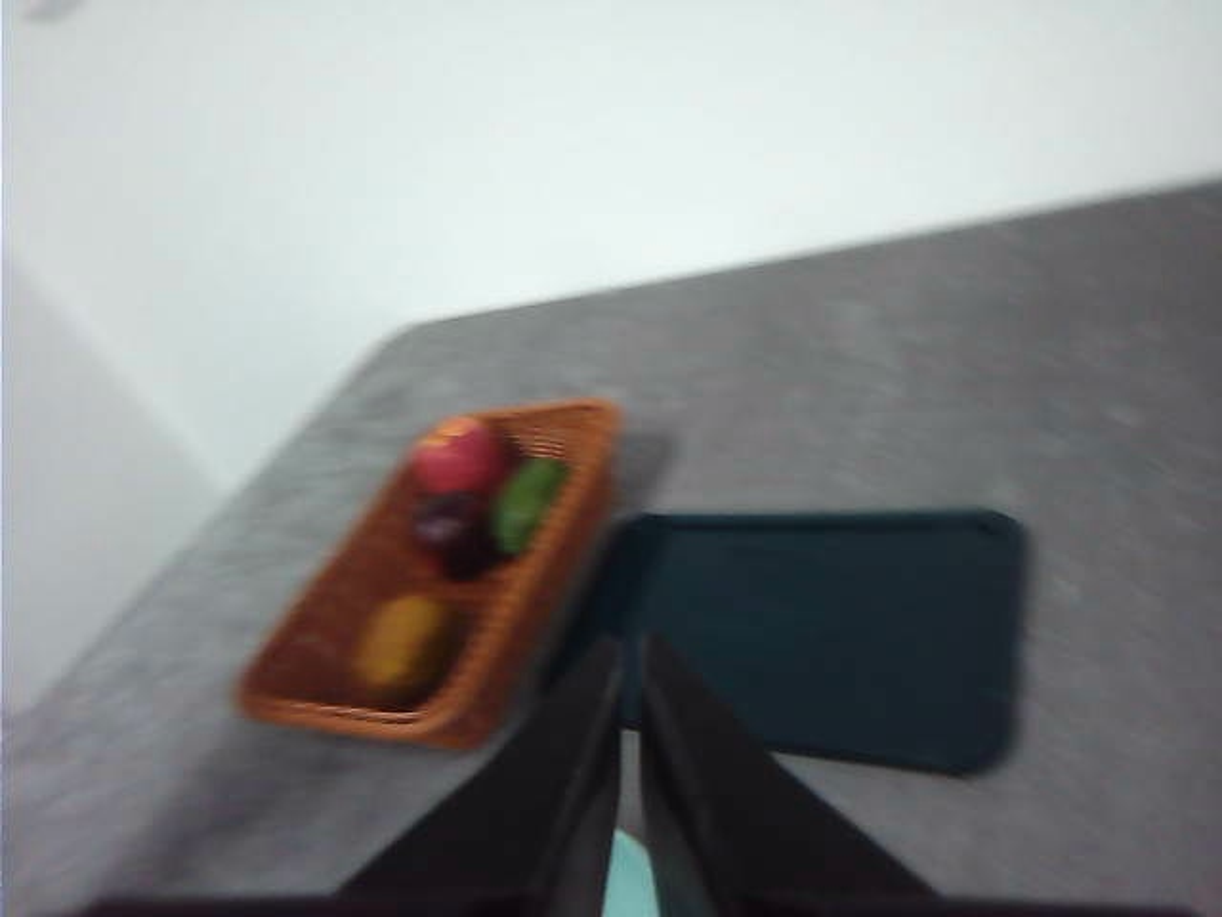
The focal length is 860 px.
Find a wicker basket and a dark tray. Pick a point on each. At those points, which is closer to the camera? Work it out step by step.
Wicker basket: pixel (298, 682), depth ≈ 57.8 cm
Dark tray: pixel (854, 635), depth ≈ 46.9 cm
Depths: 46.9 < 57.8
Answer: dark tray
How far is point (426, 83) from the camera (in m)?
0.857
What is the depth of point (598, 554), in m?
0.611
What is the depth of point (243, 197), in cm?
103.6
